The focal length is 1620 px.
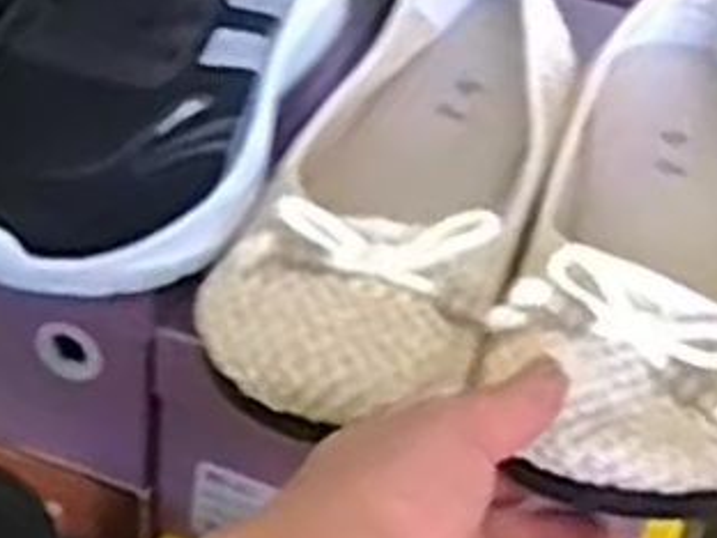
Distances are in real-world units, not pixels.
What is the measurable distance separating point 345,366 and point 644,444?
88mm

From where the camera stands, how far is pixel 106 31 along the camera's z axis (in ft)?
1.735

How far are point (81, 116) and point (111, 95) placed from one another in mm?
14

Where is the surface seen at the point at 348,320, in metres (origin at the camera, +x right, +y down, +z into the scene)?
(-0.004, 0.016, 0.498)

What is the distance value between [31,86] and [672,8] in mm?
249

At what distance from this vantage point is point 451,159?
2.062ft

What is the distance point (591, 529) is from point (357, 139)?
19.0 centimetres

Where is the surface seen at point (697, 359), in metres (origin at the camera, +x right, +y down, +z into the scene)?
(0.101, 0.028, 0.504)

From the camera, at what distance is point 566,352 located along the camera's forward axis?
0.495 metres

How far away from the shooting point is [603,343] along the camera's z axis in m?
0.500

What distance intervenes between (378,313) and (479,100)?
162 mm

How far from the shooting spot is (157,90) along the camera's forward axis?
52.6 cm

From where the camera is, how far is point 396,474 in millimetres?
399

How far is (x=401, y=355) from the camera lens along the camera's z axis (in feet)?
1.606

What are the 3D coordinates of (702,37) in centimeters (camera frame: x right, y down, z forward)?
(13.0, -8.7, 65.3)

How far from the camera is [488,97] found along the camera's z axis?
64.1 centimetres

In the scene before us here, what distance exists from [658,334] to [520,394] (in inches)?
2.65

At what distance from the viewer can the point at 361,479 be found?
15.51 inches
